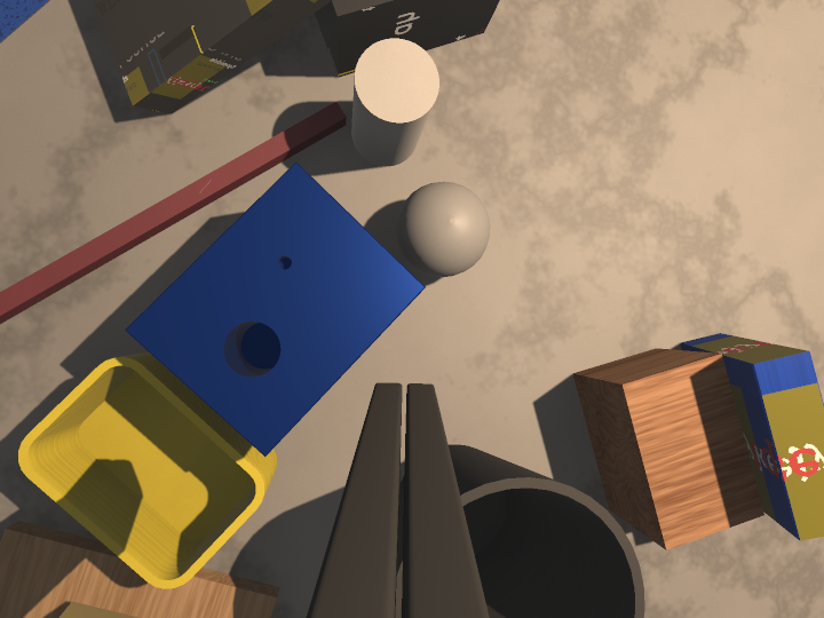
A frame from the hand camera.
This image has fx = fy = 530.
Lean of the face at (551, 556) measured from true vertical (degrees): 7 deg
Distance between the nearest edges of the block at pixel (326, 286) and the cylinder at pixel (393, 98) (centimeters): 3.2cm
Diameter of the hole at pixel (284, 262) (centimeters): 0.5cm
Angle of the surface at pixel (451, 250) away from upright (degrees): 56 deg
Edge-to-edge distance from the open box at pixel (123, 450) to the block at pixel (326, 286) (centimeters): 1.0cm
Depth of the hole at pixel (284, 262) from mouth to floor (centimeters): 0.5cm
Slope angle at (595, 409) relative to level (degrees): 90 deg
